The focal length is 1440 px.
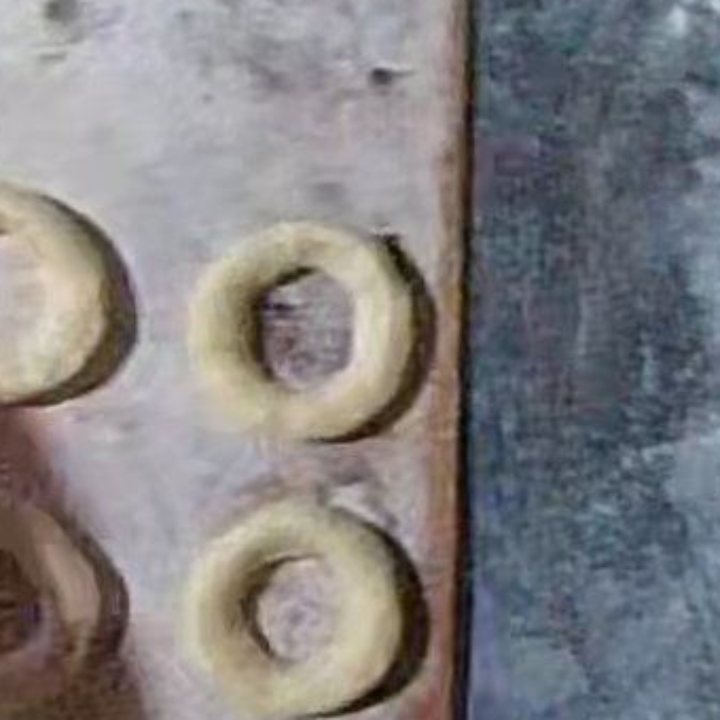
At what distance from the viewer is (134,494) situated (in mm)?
495

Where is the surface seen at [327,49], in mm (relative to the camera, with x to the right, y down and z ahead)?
(-11, -107, 511)

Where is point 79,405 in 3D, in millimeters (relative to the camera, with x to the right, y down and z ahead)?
(-95, 16, 494)

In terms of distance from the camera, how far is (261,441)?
1.638 ft

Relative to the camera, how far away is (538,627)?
0.508 m

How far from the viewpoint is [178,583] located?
495 millimetres

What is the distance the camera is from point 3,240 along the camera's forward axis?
1.626ft

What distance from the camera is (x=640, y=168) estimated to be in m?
0.518

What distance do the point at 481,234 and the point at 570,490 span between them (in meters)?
0.097

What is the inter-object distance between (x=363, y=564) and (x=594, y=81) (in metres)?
0.190

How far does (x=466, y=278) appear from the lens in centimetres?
51.1

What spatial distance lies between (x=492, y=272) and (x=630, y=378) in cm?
6.3

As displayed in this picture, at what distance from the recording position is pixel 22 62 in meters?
0.507

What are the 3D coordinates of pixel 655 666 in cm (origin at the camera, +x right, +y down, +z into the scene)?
(10.7, 11.1, 50.9)

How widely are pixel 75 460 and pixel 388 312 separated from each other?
4.66 inches

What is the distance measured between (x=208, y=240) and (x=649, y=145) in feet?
0.526

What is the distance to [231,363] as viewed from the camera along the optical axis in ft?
1.641

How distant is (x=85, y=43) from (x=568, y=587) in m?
0.253
